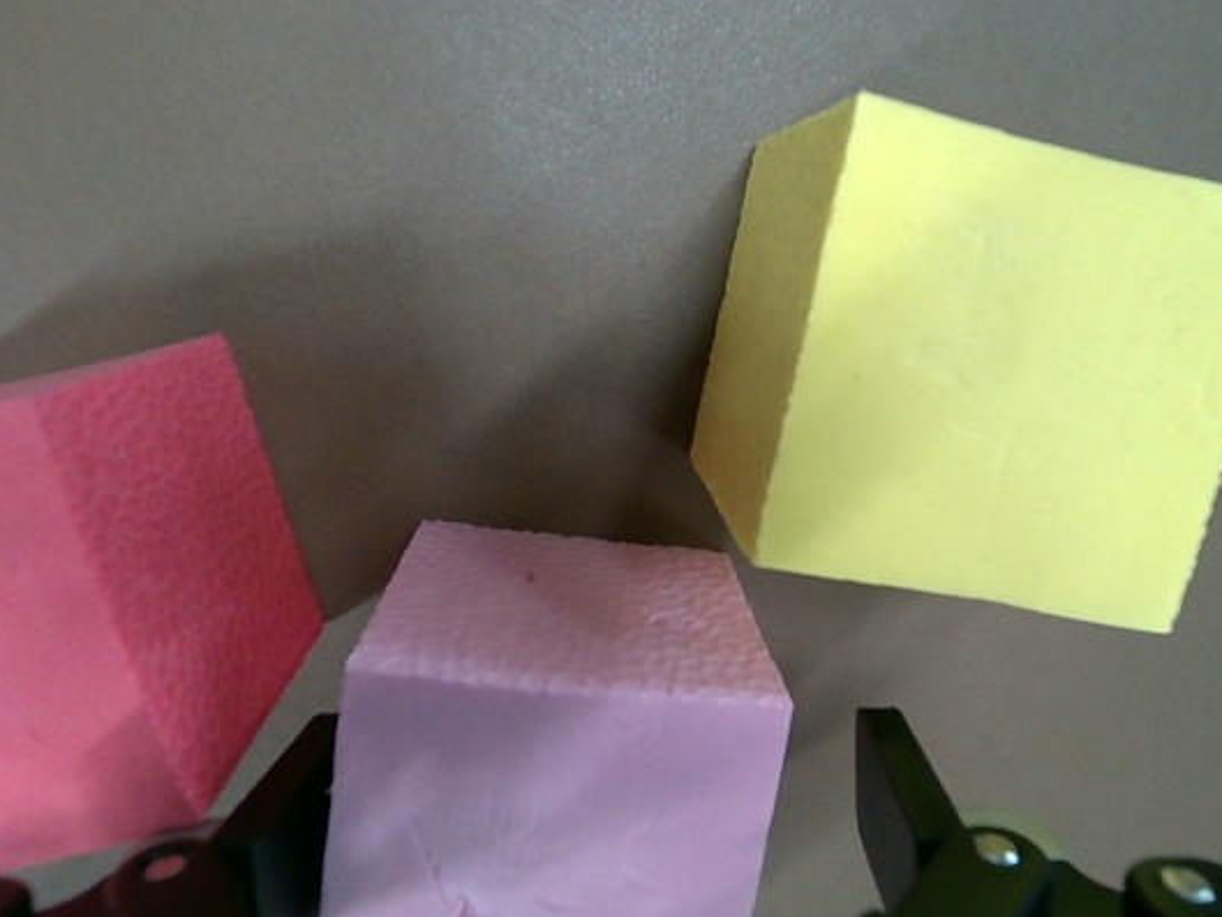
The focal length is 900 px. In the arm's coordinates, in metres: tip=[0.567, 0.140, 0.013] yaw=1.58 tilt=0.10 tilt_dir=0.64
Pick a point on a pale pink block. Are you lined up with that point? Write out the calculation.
Pale pink block: pixel (567, 707)
Spot straight below the gripper: (609, 730)
Gap right in the picture: about -0.005 m
Gap up in the picture: about 0.028 m
Picture right, in the arm's axes = (cos(yaw), sin(yaw)) = (cos(1.58), sin(1.58)) = (-0.009, 1.000)
Picture up, in the arm's axes = (-sin(yaw), cos(yaw)) = (-1.000, -0.009)
Move = gap right * picture right + gap up * picture up = -0.005 * (-0.009, 1.000) + 0.028 * (-1.000, -0.009) = (-0.028, -0.005) m
Goal = tip + move = (0.567, 0.140) + (-0.028, -0.005) = (0.539, 0.135) m
Distance to move = sqrt((-0.028)^2 + (-0.005)^2) = 0.028 m
Lined up (within 0.02 m)? 0.028 >= 0.02, so no
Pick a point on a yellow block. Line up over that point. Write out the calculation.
Yellow block: pixel (989, 343)
Spot straight below the gripper: (609, 730)
Gap right in the picture: about 0.050 m
Gap up in the picture: about 0.076 m
Picture right, in the arm's axes = (cos(yaw), sin(yaw)) = (cos(1.58), sin(1.58)) = (-0.009, 1.000)
Picture up, in the arm's axes = (-sin(yaw), cos(yaw)) = (-1.000, -0.009)
Move = gap right * picture right + gap up * picture up = 0.050 * (-0.009, 1.000) + 0.076 * (-1.000, -0.009) = (-0.076, 0.049) m
Goal = tip + move = (0.567, 0.140) + (-0.076, 0.049) = (0.491, 0.189) m
Distance to move = sqrt((-0.076)^2 + 0.049^2) = 0.090 m
Already lined up (within 0.02 m)? 0.090 >= 0.02, so no
